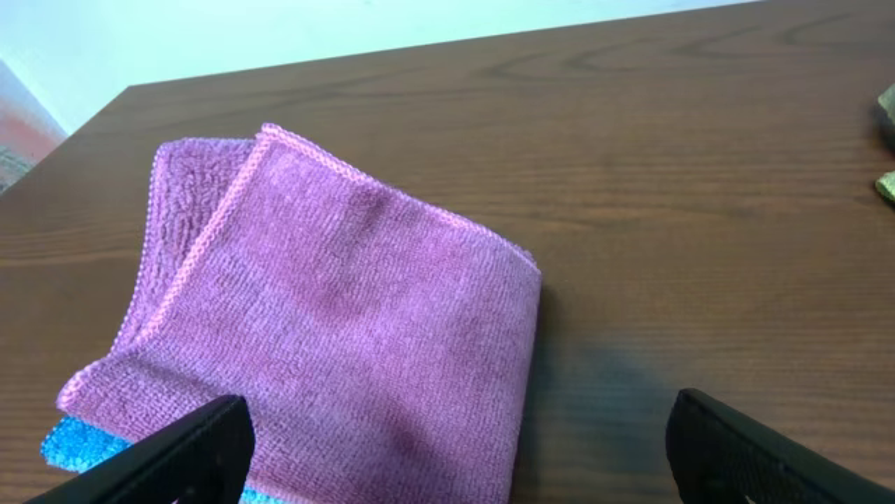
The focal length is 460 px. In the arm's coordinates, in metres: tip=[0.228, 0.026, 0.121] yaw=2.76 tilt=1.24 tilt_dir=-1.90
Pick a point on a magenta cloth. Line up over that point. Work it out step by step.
Magenta cloth: pixel (333, 303)
Where the gripper would land: below the image
Gap right in the image ≈ -0.050 m
Gap up in the image ≈ 0.065 m
Image right, in the arm's axes = (cos(yaw), sin(yaw)) = (cos(2.76), sin(2.76)) = (-0.928, 0.372)
Image up, in the arm's axes = (-sin(yaw), cos(yaw)) = (-0.372, -0.928)
Move = gap right · image right + gap up · image up = -0.050 · (-0.928, 0.372) + 0.065 · (-0.372, -0.928) = (0.022, -0.079) m
Goal = tip + move = (0.228, 0.026) + (0.022, -0.079) = (0.250, -0.053) m
Distance to move = √(0.022² + (-0.079)²) = 0.082 m
Lined up already (within 0.02 m)? 0.082 ≥ 0.02, so no
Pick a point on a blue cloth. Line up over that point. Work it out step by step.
Blue cloth: pixel (79, 445)
Where the gripper would land: below the image
Gap right in the image ≈ -0.150 m
Gap up in the image ≈ 0.024 m
Image right, in the arm's axes = (cos(yaw), sin(yaw)) = (cos(2.76), sin(2.76)) = (-0.928, 0.372)
Image up, in the arm's axes = (-sin(yaw), cos(yaw)) = (-0.372, -0.928)
Move = gap right · image right + gap up · image up = -0.150 · (-0.928, 0.372) + 0.024 · (-0.372, -0.928) = (0.130, -0.078) m
Goal = tip + move = (0.228, 0.026) + (0.130, -0.078) = (0.358, -0.052) m
Distance to move = √(0.130² + (-0.078)²) = 0.152 m
Lined up already (within 0.02 m)? 0.152 ≥ 0.02, so no
